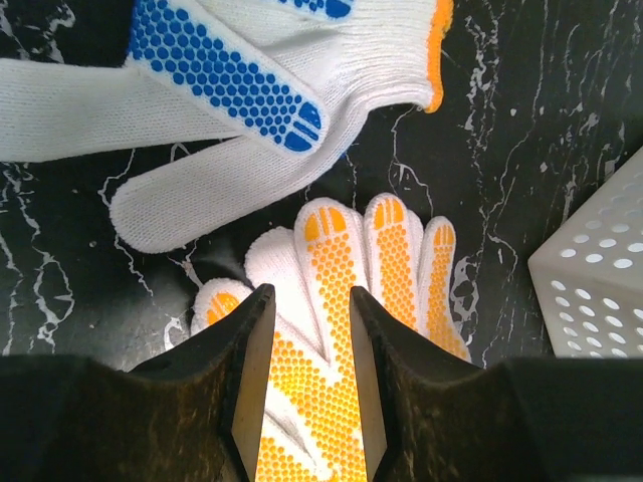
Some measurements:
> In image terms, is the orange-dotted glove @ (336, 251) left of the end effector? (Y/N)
N.
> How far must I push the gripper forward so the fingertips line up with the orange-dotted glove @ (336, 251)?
1.2 in along the approach axis.
